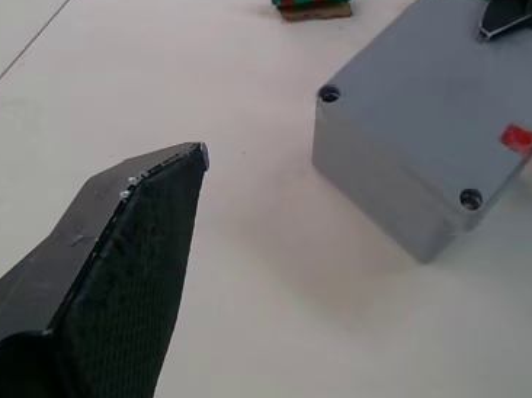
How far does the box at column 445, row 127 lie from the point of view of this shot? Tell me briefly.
The box at column 445, row 127 appears at a camera distance of 19.8cm.

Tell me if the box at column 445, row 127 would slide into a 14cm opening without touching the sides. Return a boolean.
true

